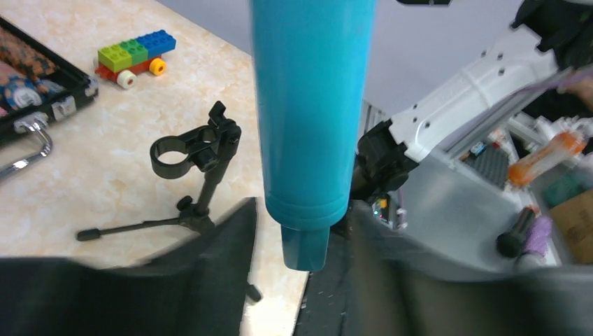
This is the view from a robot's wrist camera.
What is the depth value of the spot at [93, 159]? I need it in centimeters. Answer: It's about 38.8 centimeters away.
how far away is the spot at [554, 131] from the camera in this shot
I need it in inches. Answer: 42.6 inches.
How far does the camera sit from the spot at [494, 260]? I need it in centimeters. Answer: Around 61.0 centimeters.
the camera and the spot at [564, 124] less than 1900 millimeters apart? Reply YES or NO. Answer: YES
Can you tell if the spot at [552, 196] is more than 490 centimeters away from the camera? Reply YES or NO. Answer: NO
